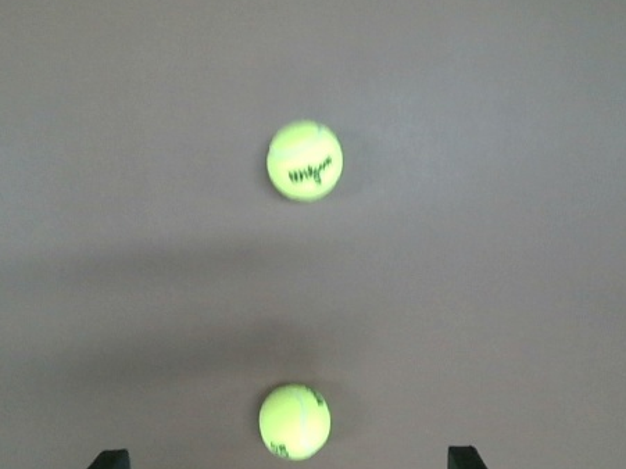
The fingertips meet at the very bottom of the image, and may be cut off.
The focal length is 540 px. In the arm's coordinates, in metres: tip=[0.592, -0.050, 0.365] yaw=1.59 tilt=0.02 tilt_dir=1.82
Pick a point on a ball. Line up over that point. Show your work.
Ball: pixel (304, 158)
Where the gripper would land: (302, 281)
Offset right in the picture ≈ 0.003 m
Offset up in the picture ≈ 0.114 m
Picture right, in the arm's axes = (cos(yaw), sin(yaw)) = (cos(1.59), sin(1.59)) = (-0.019, 1.000)
Picture up, in the arm's axes = (-sin(yaw), cos(yaw)) = (-1.000, -0.019)
Move = offset right × picture right + offset up × picture up = 0.003 × (-0.019, 1.000) + 0.114 × (-1.000, -0.019) = (-0.114, 0.001) m
New position = tip + move = (0.592, -0.050) + (-0.114, 0.001) = (0.478, -0.049) m
Length of the move = √((-0.114)² + 0.001²) = 0.114 m
Lined up before the move (within 0.02 m)? 0.114 ≥ 0.02, so no
